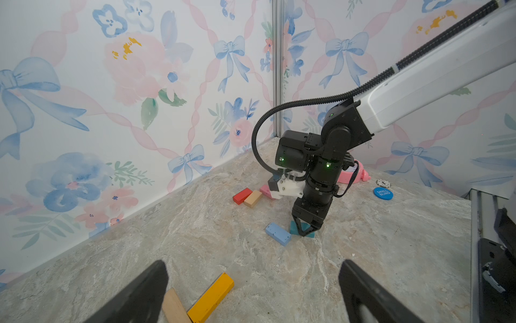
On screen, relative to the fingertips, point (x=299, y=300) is lower.
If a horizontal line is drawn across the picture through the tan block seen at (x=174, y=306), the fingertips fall above it.
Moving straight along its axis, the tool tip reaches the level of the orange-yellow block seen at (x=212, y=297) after 14 cm.
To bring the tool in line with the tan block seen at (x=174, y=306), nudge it left.
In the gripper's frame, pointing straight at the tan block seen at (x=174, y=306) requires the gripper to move down.
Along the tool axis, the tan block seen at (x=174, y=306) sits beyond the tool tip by 12 cm.
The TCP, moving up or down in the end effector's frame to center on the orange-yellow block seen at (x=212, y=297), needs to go 28 cm down.
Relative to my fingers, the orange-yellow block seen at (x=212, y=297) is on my left.
